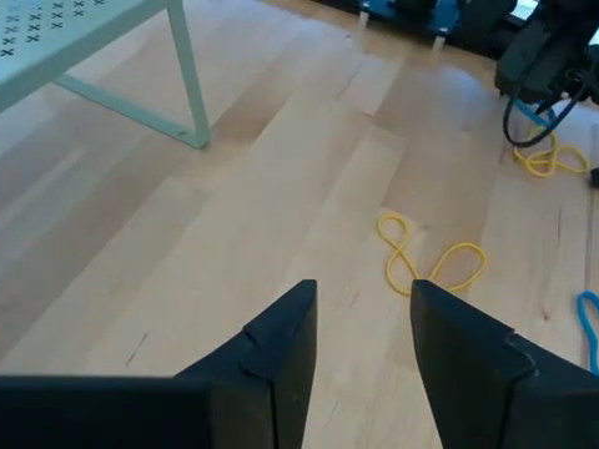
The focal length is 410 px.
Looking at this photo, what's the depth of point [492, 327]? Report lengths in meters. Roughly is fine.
That's 0.07 meters.
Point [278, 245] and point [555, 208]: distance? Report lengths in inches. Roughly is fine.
It's about 11 inches.
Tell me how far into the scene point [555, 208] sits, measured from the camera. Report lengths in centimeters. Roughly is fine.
About 38 centimeters.
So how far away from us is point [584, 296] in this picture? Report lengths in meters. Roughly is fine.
The depth is 0.32 meters.
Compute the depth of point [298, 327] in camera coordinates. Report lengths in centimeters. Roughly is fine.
8 centimeters.
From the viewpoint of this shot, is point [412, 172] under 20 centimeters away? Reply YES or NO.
NO
